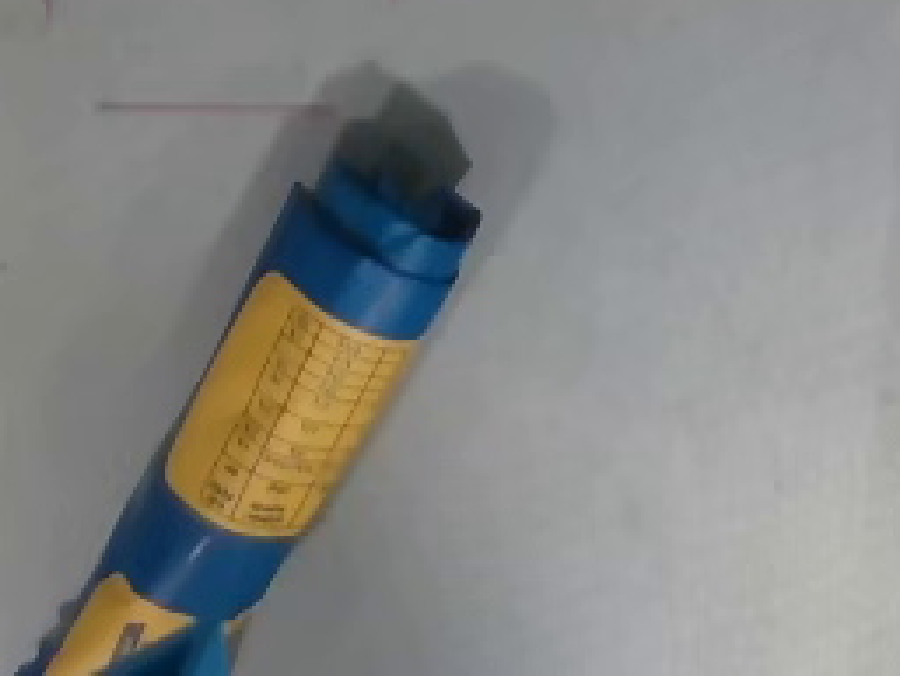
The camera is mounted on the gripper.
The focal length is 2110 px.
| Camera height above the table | 41.6 centimetres |
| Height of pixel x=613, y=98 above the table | 0.0 centimetres |
